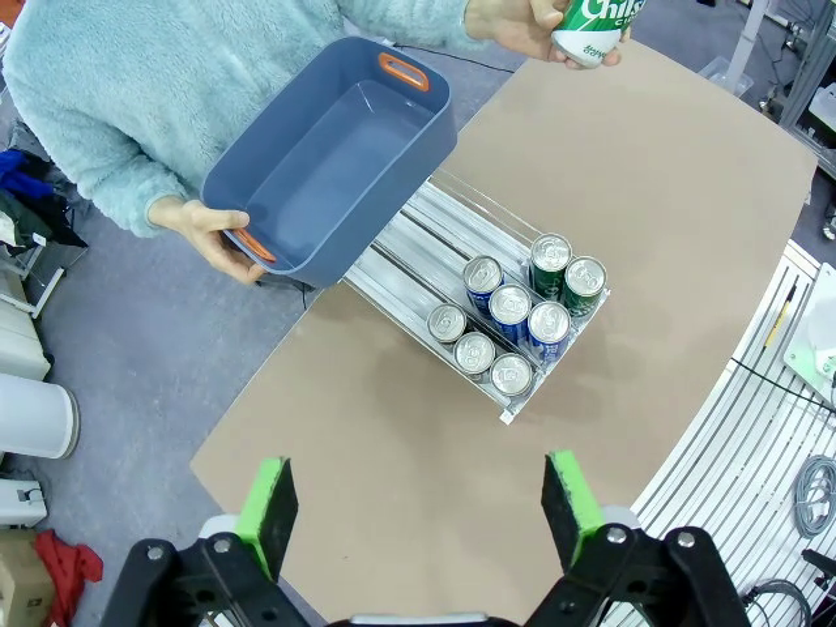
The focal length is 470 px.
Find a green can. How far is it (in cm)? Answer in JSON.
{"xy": [553, 248], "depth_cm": 56.7}
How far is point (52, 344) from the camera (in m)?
2.08
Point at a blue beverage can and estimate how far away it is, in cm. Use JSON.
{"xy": [510, 301], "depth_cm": 56.1}
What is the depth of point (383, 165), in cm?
58.0
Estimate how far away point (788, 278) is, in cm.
72.7
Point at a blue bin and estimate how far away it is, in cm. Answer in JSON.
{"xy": [346, 143], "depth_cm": 59.9}
